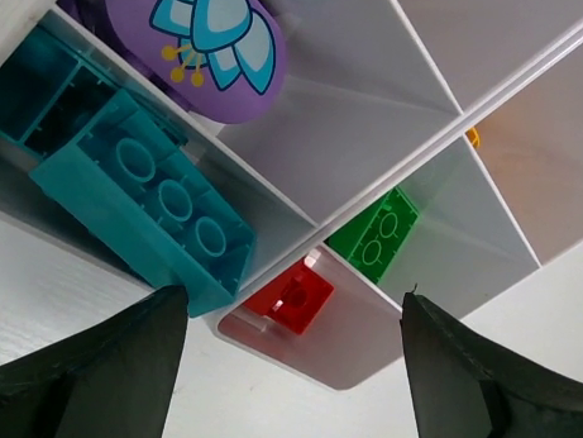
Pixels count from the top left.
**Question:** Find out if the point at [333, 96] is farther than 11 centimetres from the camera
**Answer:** yes

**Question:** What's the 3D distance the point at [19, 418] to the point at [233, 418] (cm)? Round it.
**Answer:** 25 centimetres

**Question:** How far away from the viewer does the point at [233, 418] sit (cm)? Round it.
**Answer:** 29 centimetres

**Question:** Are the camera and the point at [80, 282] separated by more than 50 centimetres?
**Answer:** no

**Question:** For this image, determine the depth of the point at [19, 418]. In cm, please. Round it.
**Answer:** 7 centimetres

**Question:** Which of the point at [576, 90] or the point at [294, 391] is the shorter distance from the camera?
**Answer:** the point at [576, 90]

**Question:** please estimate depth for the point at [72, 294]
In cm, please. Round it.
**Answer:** 22 centimetres

